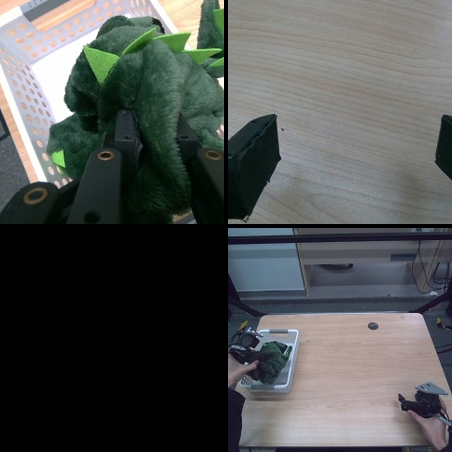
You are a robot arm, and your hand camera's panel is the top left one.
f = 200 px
Measured from the camera, the farther of the plush toy at <152, 93> and the surface at <10, 104> is the surface at <10, 104>.
Taking depth into account, the surface at <46, 89> and the surface at <143, 43> are 21 cm apart.
Seen from the camera, of the surface at <46, 89> and the surface at <101, 108> the further one is the surface at <46, 89>.
Of the surface at <143, 43> and the surface at <32, 23>, the camera is closer to the surface at <143, 43>.
Judging by eye, the surface at <172, 177> is 7 cm from the camera.
The depth at the surface at <140, 64> is 9 cm.
Taking depth into account, the surface at <32, 23> and the plush toy at <152, 93> are 21 cm apart.
